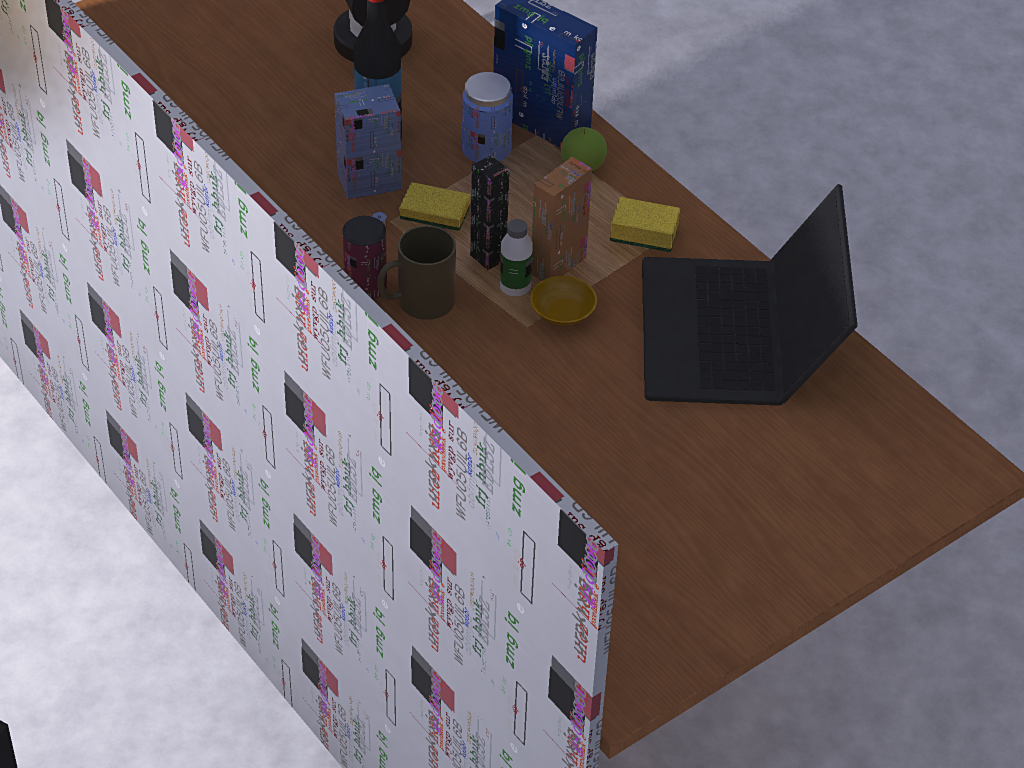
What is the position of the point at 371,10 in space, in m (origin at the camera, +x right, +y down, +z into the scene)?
(-0.220, -0.585, 3.629)

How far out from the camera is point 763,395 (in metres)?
3.428

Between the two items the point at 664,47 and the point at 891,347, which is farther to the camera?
the point at 664,47

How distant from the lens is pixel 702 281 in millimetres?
3592

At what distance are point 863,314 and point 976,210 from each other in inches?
16.18

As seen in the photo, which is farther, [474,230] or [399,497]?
[474,230]

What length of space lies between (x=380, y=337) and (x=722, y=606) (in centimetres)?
63.4

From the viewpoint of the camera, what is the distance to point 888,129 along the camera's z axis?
16.244ft

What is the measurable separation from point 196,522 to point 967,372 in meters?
1.544

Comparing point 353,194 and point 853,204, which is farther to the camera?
point 853,204

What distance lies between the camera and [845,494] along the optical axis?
3314 millimetres

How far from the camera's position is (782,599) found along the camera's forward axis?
3.179 meters

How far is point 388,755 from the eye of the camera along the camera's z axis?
140.90 inches

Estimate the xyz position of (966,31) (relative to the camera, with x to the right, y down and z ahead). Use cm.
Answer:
(101.9, -79.1, 519.4)

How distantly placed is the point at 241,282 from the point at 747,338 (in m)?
0.791

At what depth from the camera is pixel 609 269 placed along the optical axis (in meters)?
3.623

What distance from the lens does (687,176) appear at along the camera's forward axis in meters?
4.829
